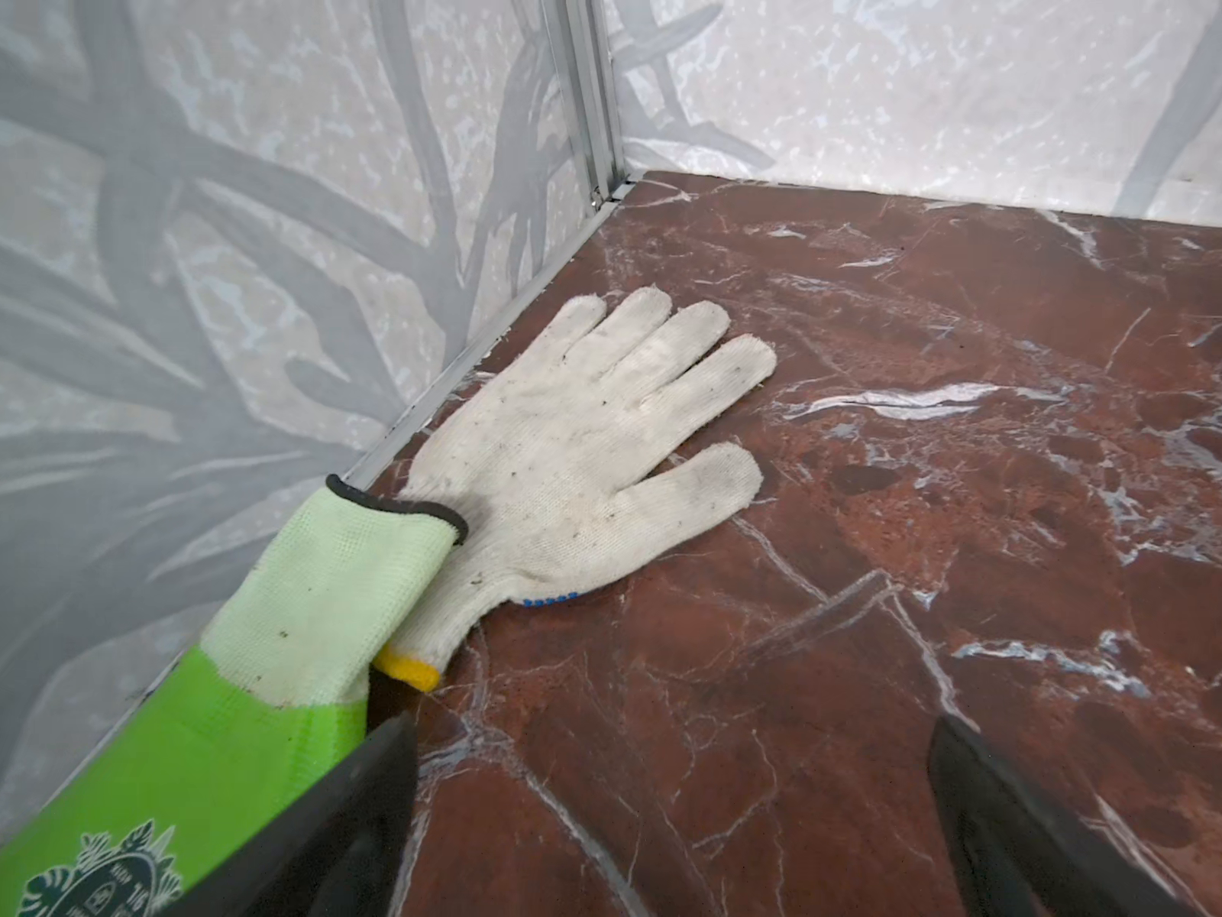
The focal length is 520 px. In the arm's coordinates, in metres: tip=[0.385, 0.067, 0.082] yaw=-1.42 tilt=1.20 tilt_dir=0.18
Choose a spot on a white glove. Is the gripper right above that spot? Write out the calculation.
White glove: at (539, 460)
Where the gripper would land: (691, 827)
Offset right in the image ≈ -0.061 m
Offset up in the image ≈ 0.125 m
Image right, in the arm's axes = (cos(yaw), sin(yaw)) = (cos(-1.42), sin(-1.42)) = (0.150, -0.989)
Image up, in the arm's axes = (-sin(yaw), cos(yaw)) = (0.989, 0.150)
Move = offset right × image right + offset up × image up = -0.061 × (0.150, -0.989) + 0.125 × (0.989, 0.150) = (0.114, 0.079) m
New position = tip + move = (0.385, 0.067) + (0.114, 0.079) = (0.499, 0.146) m
Length of the move = √(0.114² + 0.079²) = 0.139 m
Lined up (within 0.02 m)? 0.139 ≥ 0.02, so no
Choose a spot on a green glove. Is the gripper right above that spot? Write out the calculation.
Green glove: at (249, 724)
Where the gripper would land: (691, 827)
Offset right in the image ≈ -0.136 m
Offset up in the image ≈ 0.026 m
Image right, in the arm's axes = (cos(yaw), sin(yaw)) = (cos(-1.42), sin(-1.42)) = (0.150, -0.989)
Image up, in the arm's axes = (-sin(yaw), cos(yaw)) = (0.989, 0.150)
Move = offset right × image right + offset up × image up = -0.136 × (0.150, -0.989) + 0.026 × (0.989, 0.150) = (0.005, 0.138) m
New position = tip + move = (0.385, 0.067) + (0.005, 0.138) = (0.390, 0.205) m
Length of the move = √(0.005² + 0.138²) = 0.138 m
Lined up (within 0.02 m)? 0.138 ≥ 0.02, so no
